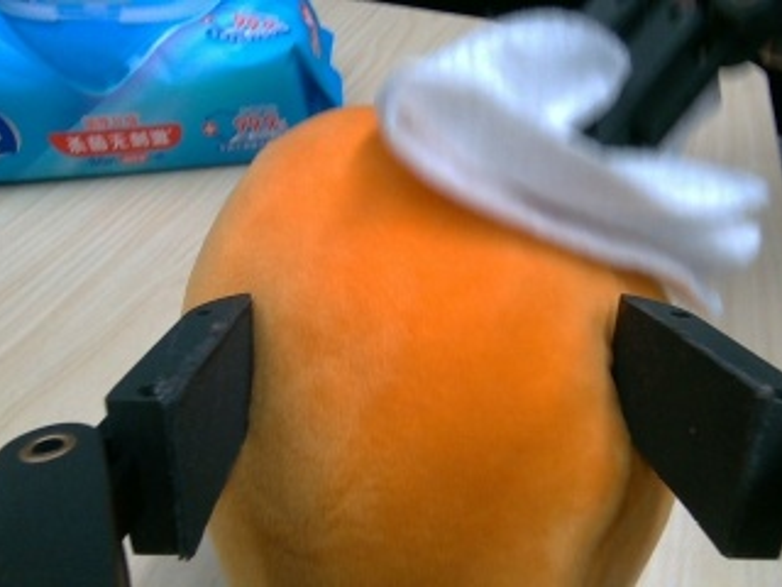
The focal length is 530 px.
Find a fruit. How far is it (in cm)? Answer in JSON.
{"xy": [406, 245], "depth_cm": 9.2}
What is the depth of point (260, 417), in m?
0.09
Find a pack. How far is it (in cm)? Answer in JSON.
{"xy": [98, 99], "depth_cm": 24.3}
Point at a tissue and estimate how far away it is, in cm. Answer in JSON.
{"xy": [551, 135], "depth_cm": 8.9}
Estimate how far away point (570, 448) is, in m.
0.08
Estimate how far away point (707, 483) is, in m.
0.07
